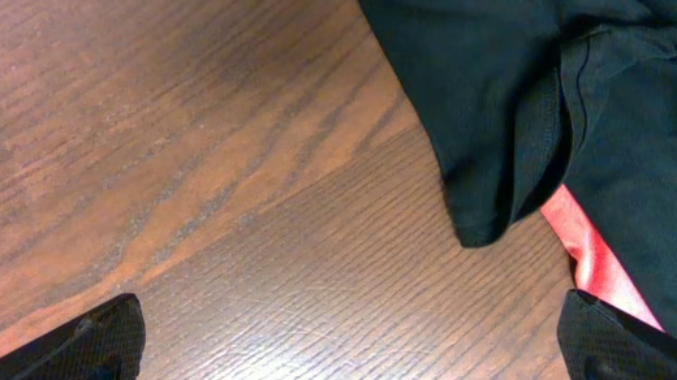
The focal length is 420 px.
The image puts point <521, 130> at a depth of 23 cm.
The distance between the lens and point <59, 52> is 24 cm.
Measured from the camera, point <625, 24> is 26 cm away.
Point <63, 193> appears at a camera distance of 24 cm.
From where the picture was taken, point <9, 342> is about 23 cm away.
